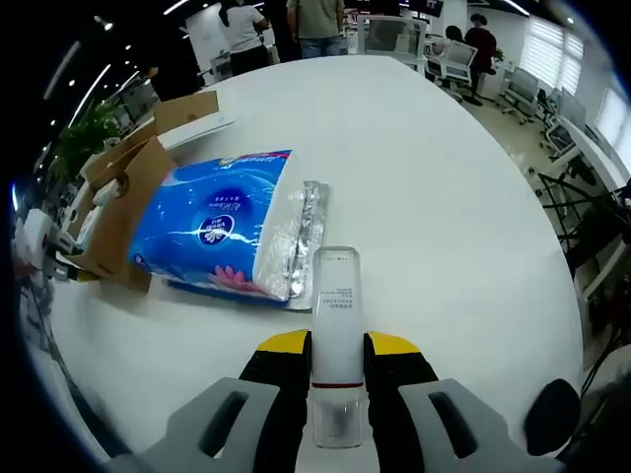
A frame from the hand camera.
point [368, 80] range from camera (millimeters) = 370
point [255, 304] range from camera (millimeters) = 143
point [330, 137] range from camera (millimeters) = 241
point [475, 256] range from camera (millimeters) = 143
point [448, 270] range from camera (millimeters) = 141
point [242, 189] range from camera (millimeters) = 112
